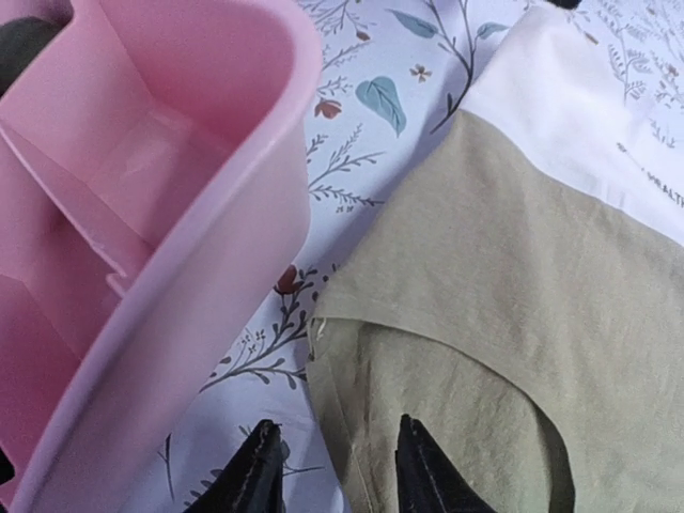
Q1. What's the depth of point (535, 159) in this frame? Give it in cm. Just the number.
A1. 14.3

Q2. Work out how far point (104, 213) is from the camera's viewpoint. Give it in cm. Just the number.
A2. 11.7

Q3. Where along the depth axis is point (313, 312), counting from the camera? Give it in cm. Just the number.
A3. 12.8

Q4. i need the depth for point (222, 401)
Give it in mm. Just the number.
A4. 121

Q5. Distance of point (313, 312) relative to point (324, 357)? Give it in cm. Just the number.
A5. 1.6

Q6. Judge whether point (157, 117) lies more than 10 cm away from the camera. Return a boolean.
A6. True

